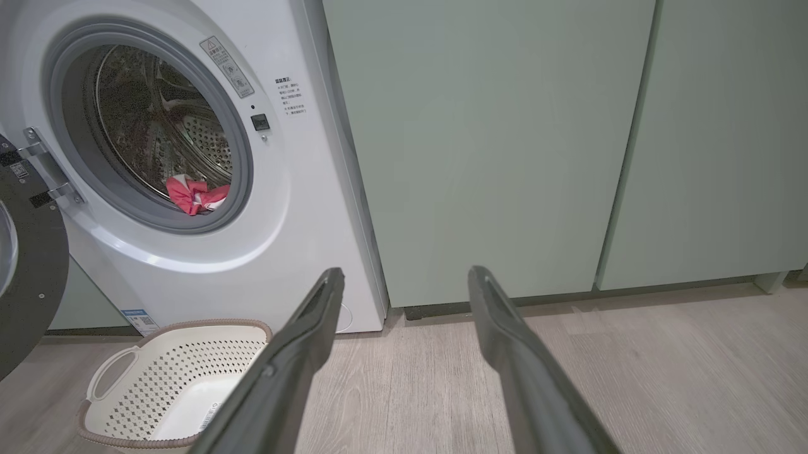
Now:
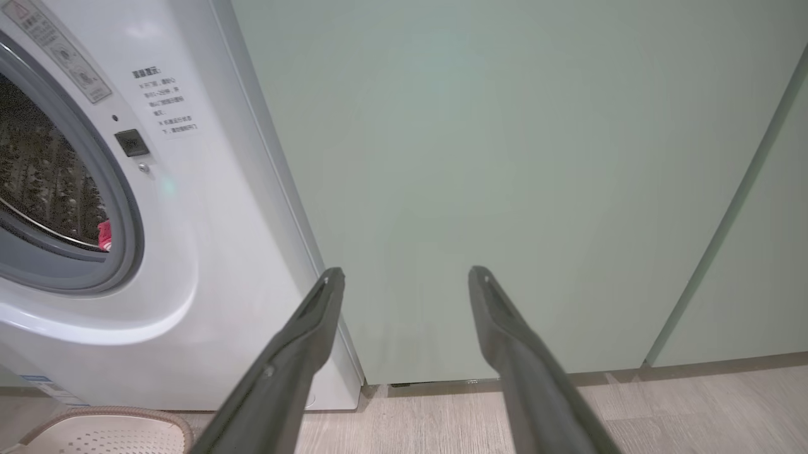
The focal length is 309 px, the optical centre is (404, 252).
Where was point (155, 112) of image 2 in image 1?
[283, 102]
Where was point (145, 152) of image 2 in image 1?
[267, 128]
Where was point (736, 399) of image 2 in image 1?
[674, 320]
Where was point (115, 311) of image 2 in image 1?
[216, 246]
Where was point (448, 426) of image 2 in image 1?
[451, 342]
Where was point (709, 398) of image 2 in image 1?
[652, 320]
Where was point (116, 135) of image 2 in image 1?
[251, 117]
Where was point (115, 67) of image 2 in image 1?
[265, 77]
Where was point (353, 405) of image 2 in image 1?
[380, 327]
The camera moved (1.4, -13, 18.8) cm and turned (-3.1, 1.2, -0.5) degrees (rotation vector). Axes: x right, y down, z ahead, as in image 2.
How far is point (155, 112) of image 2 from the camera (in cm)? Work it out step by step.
In image 1: (283, 102)
Lens distortion: too large to triangulate
Depth ≈ 23.2 cm
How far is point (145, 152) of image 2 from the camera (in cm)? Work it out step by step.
In image 1: (267, 128)
Lens distortion: too large to triangulate
Depth ≈ 27.2 cm
